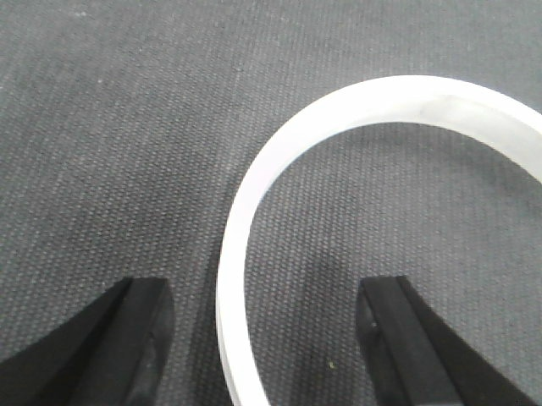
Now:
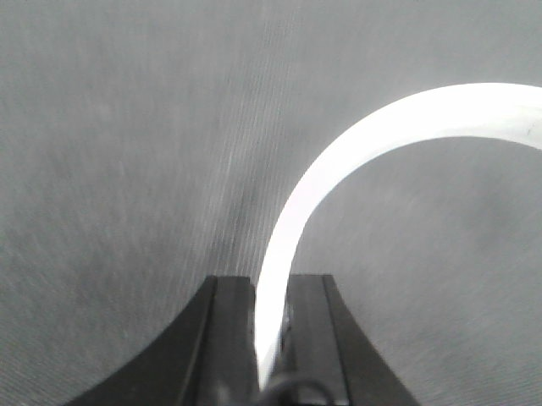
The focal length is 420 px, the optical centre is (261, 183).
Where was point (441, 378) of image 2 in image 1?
[512, 341]
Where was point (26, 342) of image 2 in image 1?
out of view
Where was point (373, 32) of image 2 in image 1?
out of view
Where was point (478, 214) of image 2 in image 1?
out of view
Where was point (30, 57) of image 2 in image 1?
out of view
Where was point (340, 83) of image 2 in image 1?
out of view
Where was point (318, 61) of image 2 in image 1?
out of view
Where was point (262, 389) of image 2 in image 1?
out of view
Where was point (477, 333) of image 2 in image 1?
out of view
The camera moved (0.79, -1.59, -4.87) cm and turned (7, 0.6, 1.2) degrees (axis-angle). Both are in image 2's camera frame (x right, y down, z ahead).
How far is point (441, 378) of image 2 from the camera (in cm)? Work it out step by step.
In image 1: (512, 341)
Lens distortion: small
Corrected for the turn = (512, 341) rotated by (-7, -0.6, -1.2) degrees = (524, 396)
Shift in x = 524 - 441 = 83 px
Pixels from centre = 524 - 261 = 263 px
Depth = (focal length × move right - pixels from centre × move ahead) / shift = (420 × 0.79 - 263 × (-4.87)) / 83 = (331.8 - (-1280.81)) / 83 = 1612.61 / 83 = 19.4 cm
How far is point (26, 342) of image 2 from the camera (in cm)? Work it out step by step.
In image 1: out of view, so can't triangulate
Estimated depth ≈ 17.7 cm
